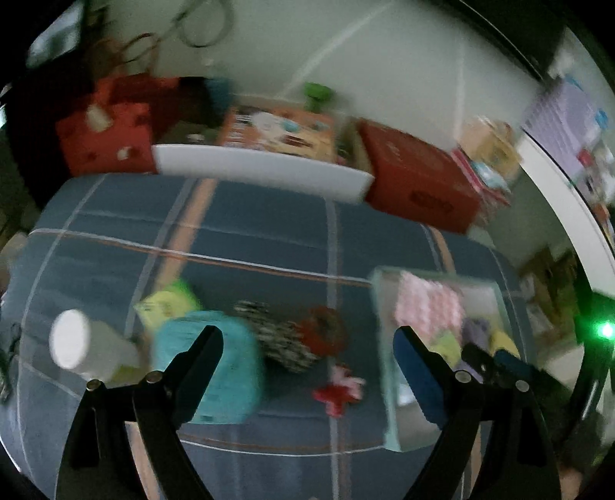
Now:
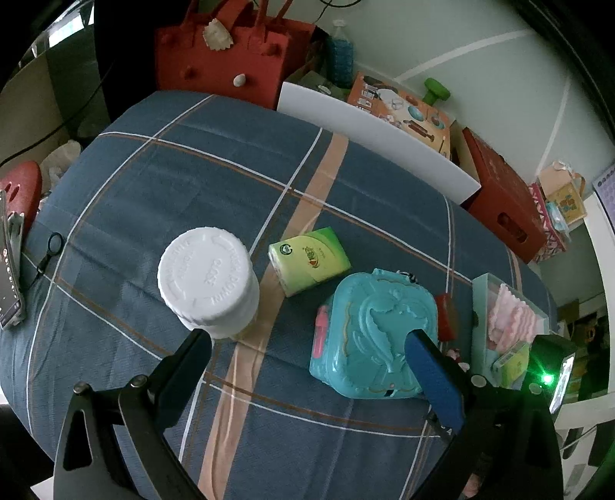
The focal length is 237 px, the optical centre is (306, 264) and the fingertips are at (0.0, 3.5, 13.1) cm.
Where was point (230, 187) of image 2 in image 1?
[114, 262]
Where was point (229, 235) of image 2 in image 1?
[80, 311]
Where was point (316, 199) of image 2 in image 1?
[179, 253]
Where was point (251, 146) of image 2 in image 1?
[128, 220]
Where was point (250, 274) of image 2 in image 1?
[94, 335]
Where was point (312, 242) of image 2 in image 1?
[166, 295]
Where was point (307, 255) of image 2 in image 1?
[162, 308]
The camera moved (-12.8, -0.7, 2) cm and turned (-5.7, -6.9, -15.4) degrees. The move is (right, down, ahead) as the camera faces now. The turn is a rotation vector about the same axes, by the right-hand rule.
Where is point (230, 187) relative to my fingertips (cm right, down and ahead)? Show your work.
In image 1: (114, 262)
Lens distortion: too large to triangulate
Estimated depth ≈ 23.8 cm
Right of the camera ≈ -8.2 cm
Down from the camera ≈ -8.3 cm
From the fingertips = (right, down, depth) − fingertips = (-8.2, -8.3, 23.8) − (0.0, 3.5, 13.1) = (-8.2, -11.8, 10.7) cm
Between the fingers? no
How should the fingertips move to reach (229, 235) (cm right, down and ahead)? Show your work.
In image 1: (80, 311)
Lens distortion: too large to triangulate
Estimated depth ≈ 11.8 cm
Right of the camera ≈ -4.0 cm
Down from the camera ≈ -1.5 cm
From the fingertips = (right, down, depth) − fingertips = (-4.0, -1.5, 11.8) − (0.0, 3.5, 13.1) = (-4.0, -5.0, -1.3) cm
Between the fingers? no
